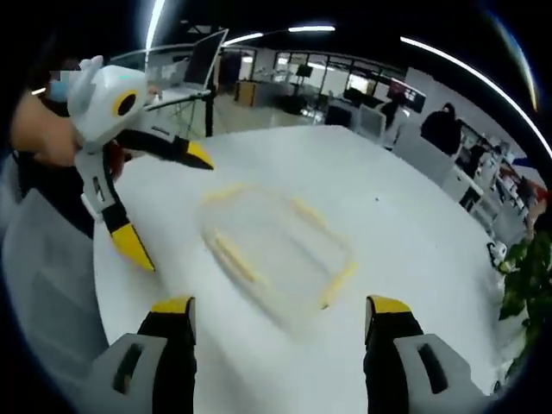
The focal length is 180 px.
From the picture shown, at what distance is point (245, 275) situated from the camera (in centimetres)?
22.6

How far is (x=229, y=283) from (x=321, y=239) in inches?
6.33

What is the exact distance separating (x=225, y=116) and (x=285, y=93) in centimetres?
191.2

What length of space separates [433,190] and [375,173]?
1.223 feet

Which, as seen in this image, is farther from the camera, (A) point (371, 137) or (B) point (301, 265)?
(A) point (371, 137)

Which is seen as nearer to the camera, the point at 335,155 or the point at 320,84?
the point at 335,155

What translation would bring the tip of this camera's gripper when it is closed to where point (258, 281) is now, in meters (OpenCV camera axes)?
(-0.038, 0.034, 0.095)

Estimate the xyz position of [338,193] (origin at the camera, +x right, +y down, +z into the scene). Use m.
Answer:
(0.138, -0.044, 0.406)

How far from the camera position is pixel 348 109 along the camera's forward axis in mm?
3645

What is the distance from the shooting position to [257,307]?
7.72 inches

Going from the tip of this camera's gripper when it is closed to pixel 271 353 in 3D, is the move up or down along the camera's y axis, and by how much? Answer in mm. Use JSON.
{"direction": "down", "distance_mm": 98}

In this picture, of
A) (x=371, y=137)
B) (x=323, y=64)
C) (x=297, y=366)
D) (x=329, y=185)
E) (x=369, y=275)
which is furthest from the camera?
(x=323, y=64)

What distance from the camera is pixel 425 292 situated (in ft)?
0.748

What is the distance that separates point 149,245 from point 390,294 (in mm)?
379

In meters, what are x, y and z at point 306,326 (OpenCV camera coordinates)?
(0.033, 0.136, 0.185)

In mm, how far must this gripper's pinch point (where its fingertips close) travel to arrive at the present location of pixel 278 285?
104

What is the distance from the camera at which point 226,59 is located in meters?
3.621

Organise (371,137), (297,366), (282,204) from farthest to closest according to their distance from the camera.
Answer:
1. (371,137)
2. (282,204)
3. (297,366)

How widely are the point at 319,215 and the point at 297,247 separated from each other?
9.3 centimetres

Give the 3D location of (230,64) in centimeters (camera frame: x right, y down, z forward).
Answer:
(-135.0, -414.6, 372.7)

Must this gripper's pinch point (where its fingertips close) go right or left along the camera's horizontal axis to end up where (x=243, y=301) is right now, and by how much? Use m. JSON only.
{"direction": "left", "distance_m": 0.054}

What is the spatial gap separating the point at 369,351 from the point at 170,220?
1.024 ft

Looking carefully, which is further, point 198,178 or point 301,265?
point 198,178

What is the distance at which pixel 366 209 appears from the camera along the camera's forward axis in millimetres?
380

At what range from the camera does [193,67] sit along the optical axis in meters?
0.507

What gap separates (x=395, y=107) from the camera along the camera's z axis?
69.28 inches

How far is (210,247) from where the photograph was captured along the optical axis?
0.248 meters
